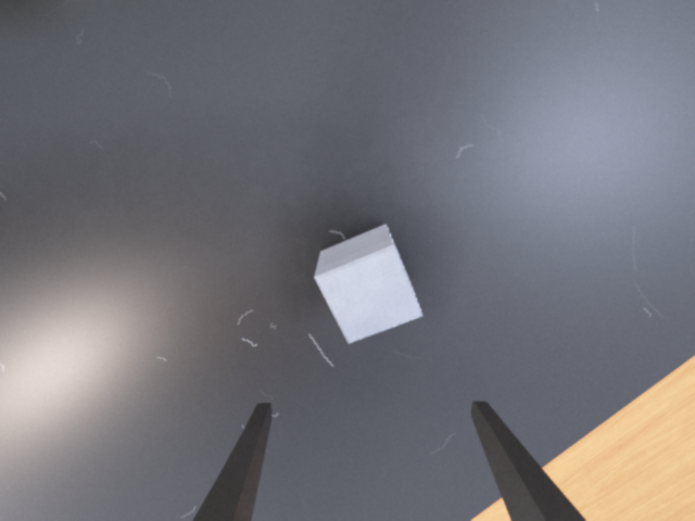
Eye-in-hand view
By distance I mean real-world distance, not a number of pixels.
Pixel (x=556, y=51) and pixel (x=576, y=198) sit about 1.9 in from each other.
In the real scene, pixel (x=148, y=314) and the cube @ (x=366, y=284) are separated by 3.8 in, point to point.
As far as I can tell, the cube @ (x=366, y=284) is 4.5 in from the camera.
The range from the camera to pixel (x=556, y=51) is 4.5 in.
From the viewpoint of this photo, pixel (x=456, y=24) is 4.4 in away.
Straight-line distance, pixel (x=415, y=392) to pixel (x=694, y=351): 4.6 in.
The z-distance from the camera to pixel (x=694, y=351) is 6.0 in.
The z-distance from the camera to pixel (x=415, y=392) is 6.4 in.
